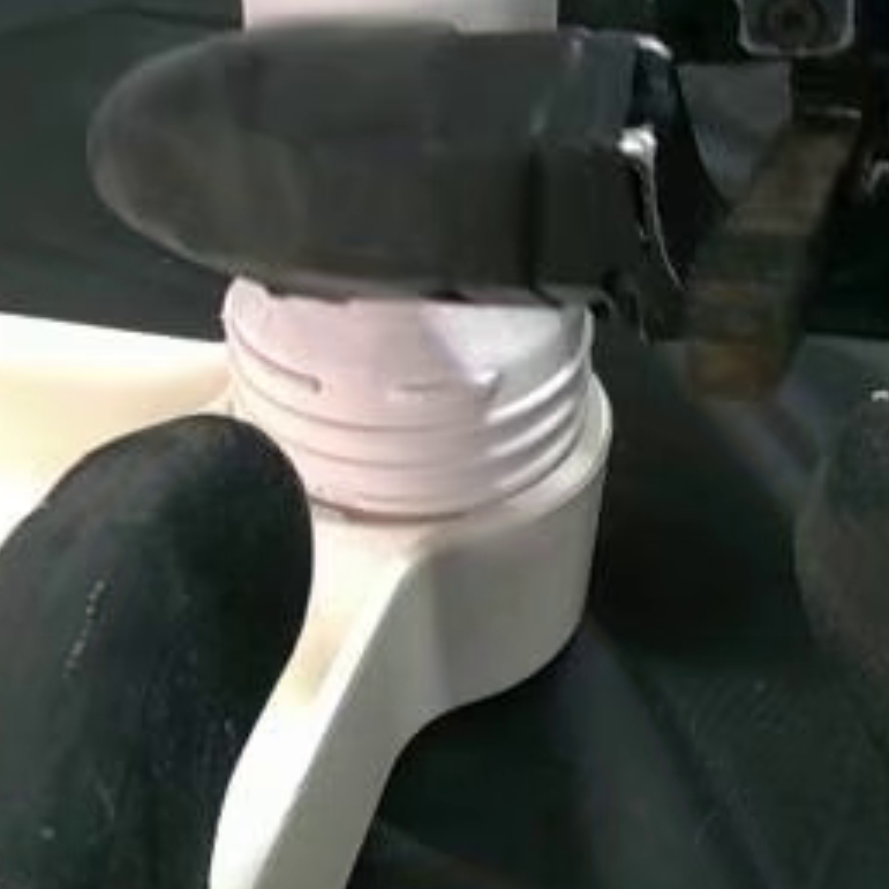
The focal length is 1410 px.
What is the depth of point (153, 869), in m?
0.07
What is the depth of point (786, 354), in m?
0.13
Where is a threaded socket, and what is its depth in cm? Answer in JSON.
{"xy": [409, 441], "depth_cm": 18.8}
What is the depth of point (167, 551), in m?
0.08
